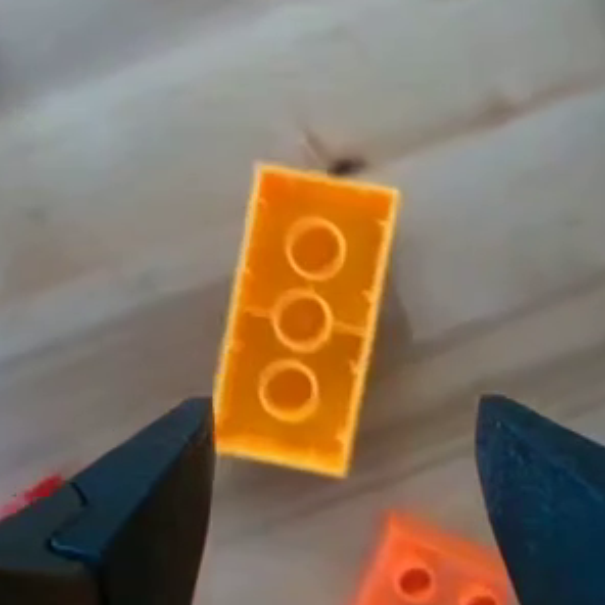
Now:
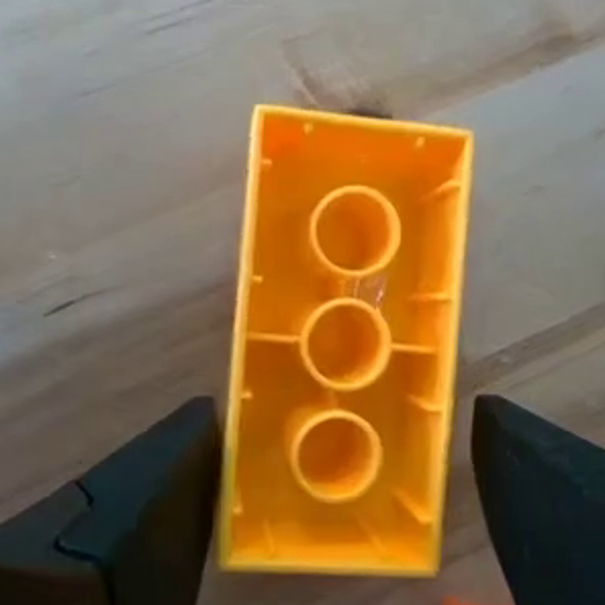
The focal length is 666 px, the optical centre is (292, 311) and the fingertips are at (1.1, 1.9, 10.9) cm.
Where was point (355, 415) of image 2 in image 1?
[305, 368]
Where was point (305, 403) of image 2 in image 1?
[274, 356]
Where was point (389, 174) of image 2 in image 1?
[342, 213]
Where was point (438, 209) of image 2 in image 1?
[372, 238]
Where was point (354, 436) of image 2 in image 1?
[303, 381]
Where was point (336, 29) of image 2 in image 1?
[333, 102]
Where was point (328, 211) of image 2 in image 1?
[300, 235]
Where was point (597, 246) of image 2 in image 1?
[522, 260]
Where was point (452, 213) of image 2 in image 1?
[380, 242]
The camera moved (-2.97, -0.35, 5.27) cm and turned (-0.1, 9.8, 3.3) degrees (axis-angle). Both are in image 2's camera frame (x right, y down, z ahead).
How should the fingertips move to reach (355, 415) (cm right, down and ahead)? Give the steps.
Same point in image 1: (305, 368)
Lens distortion: small
Without the rotation = (305, 368) rotated by (0.1, -9.8, -3.3) degrees = (194, 370)
Shift in x = 194 - 355 = -161 px
Pixels from centre = 194 - 292 = -98 px
Depth = (focal length * move right - pixels from centre * move ahead) / shift = (666 * (-2.97) - (-98) * 5.27) / (-161) = (-1978.02 - (-516.46)) / (-161) = -1461.56 / (-161) = 9.1 cm
Right of the camera = (x - centre x) * depth / focal length = (355 - 292) * 9.1 / 666 = 0.9 cm
Down from the camera = (y - centre y) * depth / focal length = (415 - 311) * 9.1 / 666 = 1.4 cm
From the fingertips = (right, down, depth) - fingertips = (0.9, 1.4, 9.1) - (1.1, 1.9, 10.9) = (-0.2, -0.5, -1.8) cm
Is that point where the fingertips would close? maybe
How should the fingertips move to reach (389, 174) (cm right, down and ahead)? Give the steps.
Same point in image 1: (342, 213)
Lens distortion: small
Without the rotation = (342, 213) rotated by (0.1, -9.8, -3.3) degrees = (222, 212)
Shift in x = 222 - 389 = -167 px
Pixels from centre = 222 - 292 = -70 px
Depth = (focal length * move right - pixels from centre * move ahead) / shift = (666 * (-2.97) - (-70) * 5.27) / (-167) = (-1978.02 - (-368.9)) / (-167) = -1609.12 / (-167) = 9.6 cm
Right of the camera = (x - centre x) * depth / focal length = (389 - 292) * 9.6 / 666 = 1.4 cm
Down from the camera = (y - centre y) * depth / focal length = (174 - 311) * 9.6 / 666 = -2.0 cm
From the fingertips = (right, down, depth) - fingertips = (1.4, -2.0, 9.6) - (1.1, 1.9, 10.9) = (0.3, -3.9, -1.3) cm
Is that point where the fingertips would close? no
